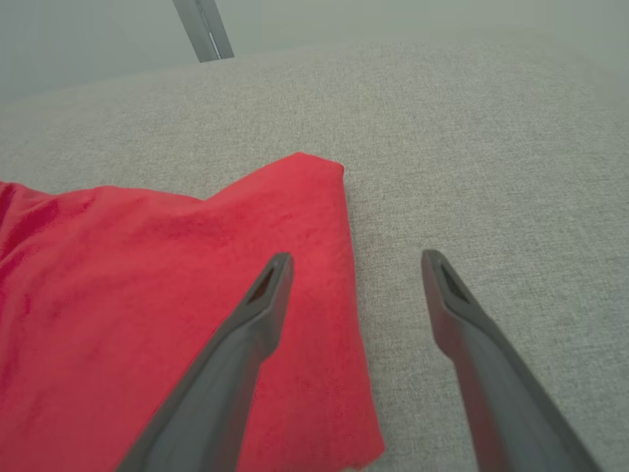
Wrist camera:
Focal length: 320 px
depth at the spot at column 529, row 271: 151 mm
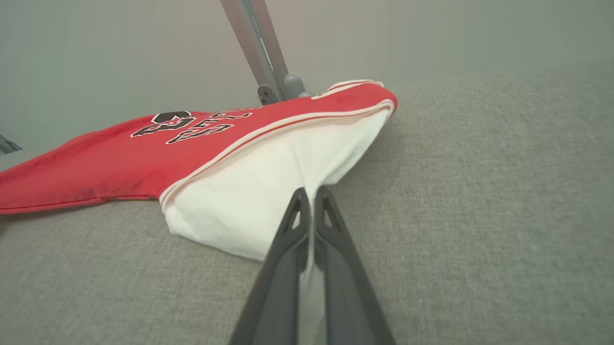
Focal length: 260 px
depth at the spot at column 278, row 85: 580 mm
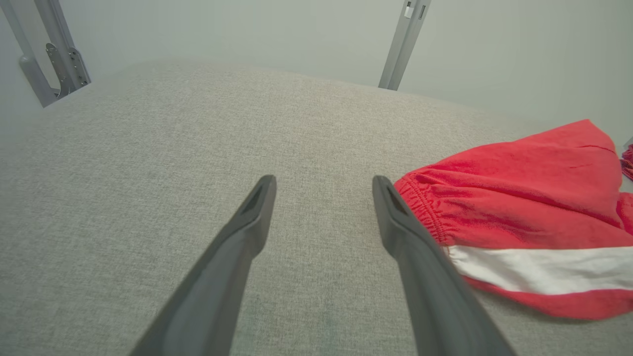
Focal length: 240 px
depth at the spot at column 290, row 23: 675 mm
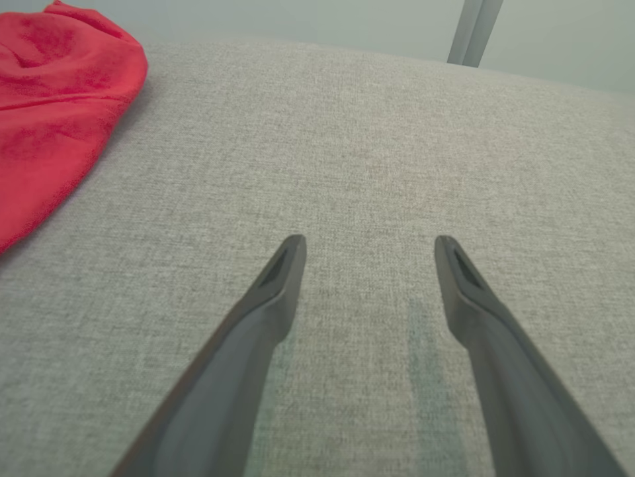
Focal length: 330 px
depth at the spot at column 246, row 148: 177 mm
